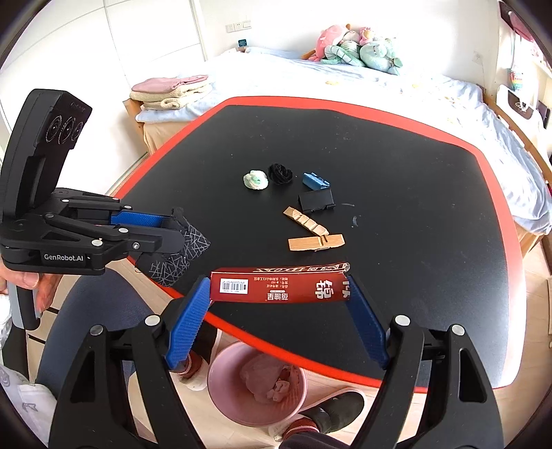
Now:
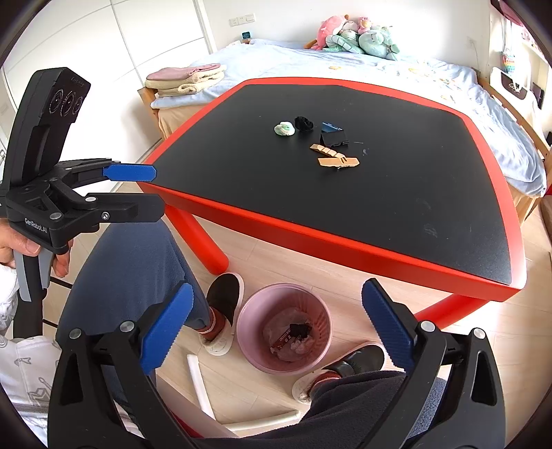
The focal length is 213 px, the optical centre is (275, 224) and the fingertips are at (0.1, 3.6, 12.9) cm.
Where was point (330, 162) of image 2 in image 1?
[304, 244]
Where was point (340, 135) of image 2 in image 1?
[324, 196]
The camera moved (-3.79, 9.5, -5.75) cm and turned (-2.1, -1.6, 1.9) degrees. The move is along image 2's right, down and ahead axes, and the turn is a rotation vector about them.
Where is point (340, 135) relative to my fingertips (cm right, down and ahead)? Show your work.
Same point in image 1: (324, 196)
Lens distortion: too large to triangulate
Depth: about 30.4 cm
Right of the camera: about 10.1 cm
Down from the camera: about -13.9 cm
From the fingertips = (right, down, depth) - fingertips = (10.1, -13.9, 30.4) - (0.1, 3.6, 12.9) = (10.0, -17.5, 17.5) cm
Is that point where the fingertips would close? no
